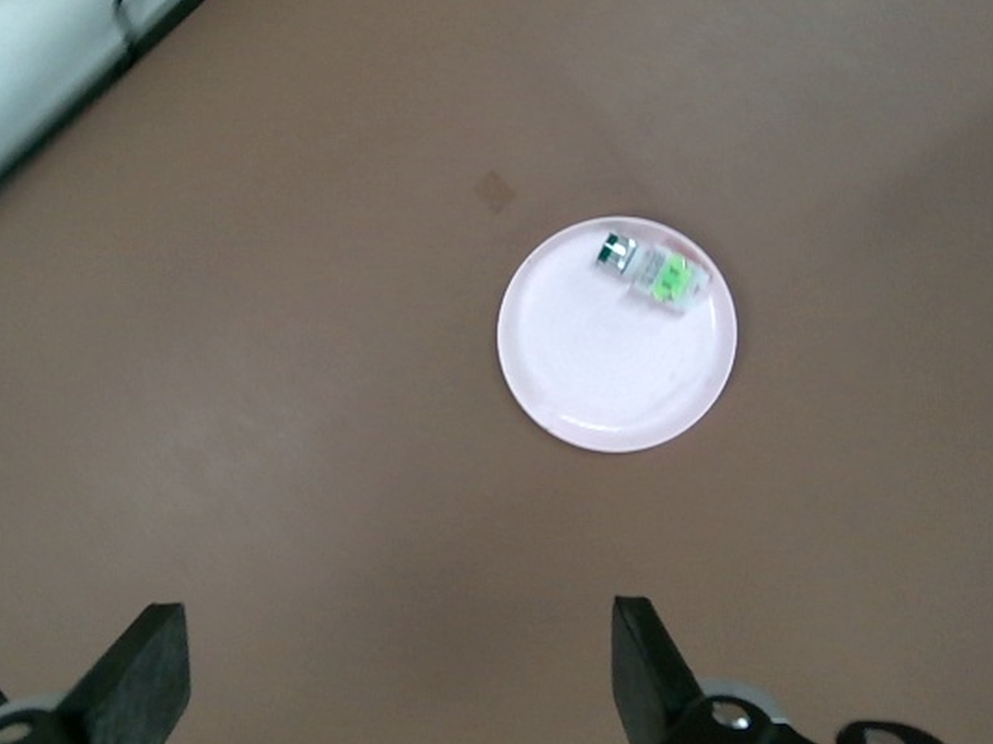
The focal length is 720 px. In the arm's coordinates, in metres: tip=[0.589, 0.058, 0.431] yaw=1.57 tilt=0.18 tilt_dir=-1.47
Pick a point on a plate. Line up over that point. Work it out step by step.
Plate: at (615, 372)
Spot straight below the gripper: (532, 364)
Gap right in the image: about 0.067 m
Gap up in the image: about -0.006 m
Image right, in the arm's axes = (cos(yaw), sin(yaw)) = (cos(1.57), sin(1.57)) = (0.001, 1.000)
Image up, in the arm's axes = (-sin(yaw), cos(yaw)) = (-1.000, 0.001)
Move = gap right * image right + gap up * image up = 0.067 * (0.001, 1.000) + (-0.006) * (-1.000, 0.001) = (0.006, 0.067) m
Goal = tip + move = (0.589, 0.058) + (0.006, 0.067) = (0.595, 0.125) m
Distance to move = sqrt(0.006^2 + 0.067^2) = 0.067 m
Already lined up (within 0.02 m)? 0.067 >= 0.02, so no
